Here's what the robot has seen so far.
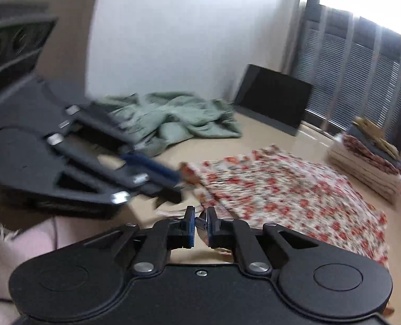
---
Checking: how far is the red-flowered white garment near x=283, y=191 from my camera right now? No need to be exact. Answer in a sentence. The camera sees the red-flowered white garment near x=283, y=191 at a depth of 0.29 m.
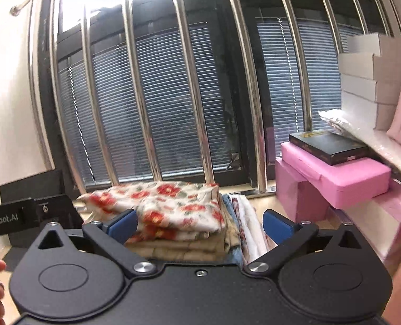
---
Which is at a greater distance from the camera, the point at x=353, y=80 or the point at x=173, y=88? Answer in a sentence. Looking at the point at x=353, y=80 and the point at x=173, y=88, the one further back is the point at x=173, y=88.
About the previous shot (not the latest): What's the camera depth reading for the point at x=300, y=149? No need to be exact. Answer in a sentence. Measured from the camera, the point at x=300, y=149 is 0.48 m away.
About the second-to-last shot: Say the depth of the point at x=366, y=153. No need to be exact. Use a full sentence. The distance from the camera to the point at x=366, y=153 comes out to 0.37 m.
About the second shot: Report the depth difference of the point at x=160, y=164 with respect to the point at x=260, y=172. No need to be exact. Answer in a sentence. Along the viewing axis, the point at x=160, y=164 lies beyond the point at x=260, y=172 by 0.09 m.
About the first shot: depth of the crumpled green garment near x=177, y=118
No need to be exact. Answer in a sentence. The crumpled green garment near x=177, y=118 appears at a camera distance of 0.36 m.
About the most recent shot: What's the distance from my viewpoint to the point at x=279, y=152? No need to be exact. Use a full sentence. The distance from the camera to the point at x=279, y=152 comes out to 0.48 m.
